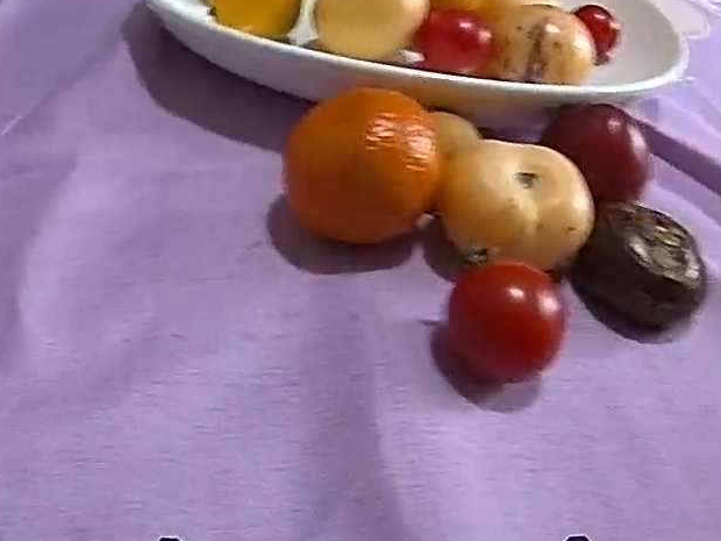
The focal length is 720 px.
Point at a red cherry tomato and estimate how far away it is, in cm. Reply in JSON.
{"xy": [506, 314], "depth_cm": 16.7}
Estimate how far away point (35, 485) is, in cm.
14.4
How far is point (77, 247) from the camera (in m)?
0.195
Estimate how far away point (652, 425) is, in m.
0.181
